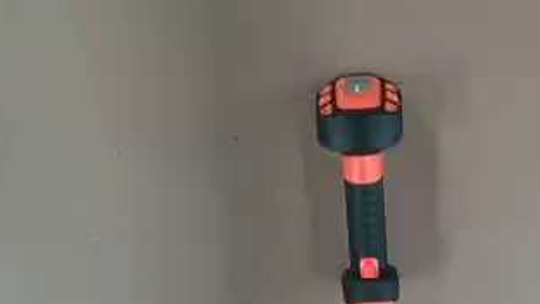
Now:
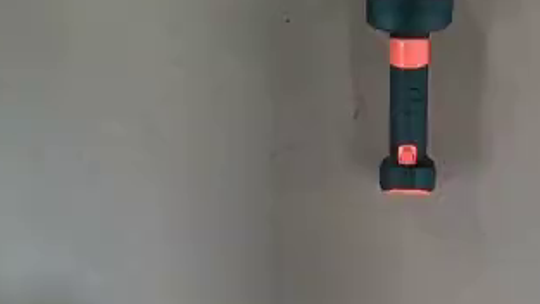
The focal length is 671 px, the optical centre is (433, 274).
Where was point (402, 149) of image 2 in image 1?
[364, 263]
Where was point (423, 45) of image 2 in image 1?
[376, 161]
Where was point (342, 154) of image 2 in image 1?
[302, 267]
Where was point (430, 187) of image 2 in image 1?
[395, 297]
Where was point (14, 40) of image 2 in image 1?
out of view
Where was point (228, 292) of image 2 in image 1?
out of view
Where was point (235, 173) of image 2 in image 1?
[193, 295]
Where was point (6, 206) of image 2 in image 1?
out of view
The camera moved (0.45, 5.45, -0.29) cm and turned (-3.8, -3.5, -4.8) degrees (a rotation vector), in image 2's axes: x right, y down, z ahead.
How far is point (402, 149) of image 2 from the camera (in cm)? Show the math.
In image 1: (364, 263)
Lens distortion: small
With the camera's turn undone = (364, 263) rotated by (3.8, 3.5, 4.8) degrees = (408, 215)
Shift in y = 215 - 149 = 66 px
Pixels from centre = 215 - 274 = -59 px
Depth = (focal length * move down - pixels from centre * move ahead) / shift = (671 * 5.45 - (-59) * (-0.29)) / 66 = (3656.95 - 17.11) / 66 = 3639.84 / 66 = 55.1 cm
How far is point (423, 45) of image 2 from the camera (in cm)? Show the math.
In image 1: (376, 161)
Lens distortion: small
With the camera's turn undone = (376, 161) rotated by (3.8, 3.5, 4.8) degrees = (428, 112)
Shift in y = 112 - 45 = 67 px
Pixels from centre = 112 - 274 = -162 px
Depth = (focal length * move down - pixels from centre * move ahead) / shift = (671 * 5.45 - (-162) * (-0.29)) / 67 = (3656.95 - 46.98) / 67 = 3609.97 / 67 = 53.9 cm
